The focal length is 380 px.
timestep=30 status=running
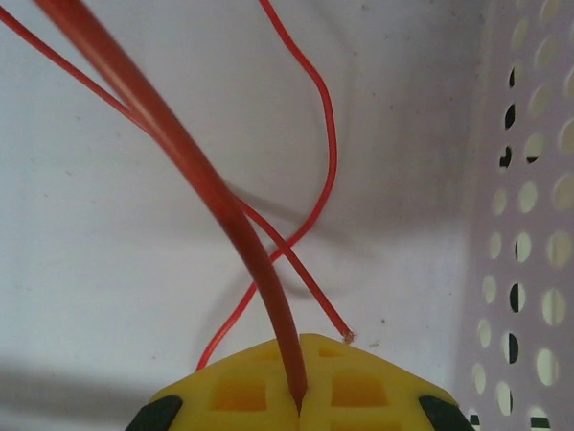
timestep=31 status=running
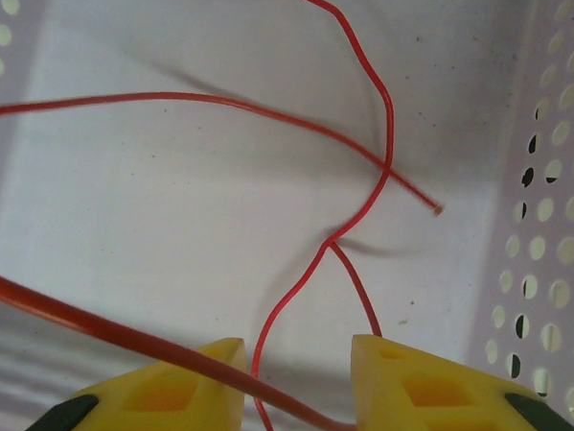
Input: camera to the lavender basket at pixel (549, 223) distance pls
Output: about 13.9 cm
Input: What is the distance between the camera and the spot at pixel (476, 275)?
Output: about 17.2 cm
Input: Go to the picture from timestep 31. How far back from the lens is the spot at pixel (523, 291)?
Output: about 14.4 cm
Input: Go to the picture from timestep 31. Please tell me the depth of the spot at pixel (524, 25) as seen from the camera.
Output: about 17.5 cm
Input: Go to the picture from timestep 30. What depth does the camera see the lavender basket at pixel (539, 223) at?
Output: about 10.7 cm
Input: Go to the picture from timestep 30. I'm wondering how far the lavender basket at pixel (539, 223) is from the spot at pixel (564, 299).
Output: about 2.4 cm
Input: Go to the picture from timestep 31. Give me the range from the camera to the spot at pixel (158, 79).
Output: about 18.4 cm
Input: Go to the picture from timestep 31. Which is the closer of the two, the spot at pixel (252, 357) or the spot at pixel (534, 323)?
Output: the spot at pixel (534, 323)
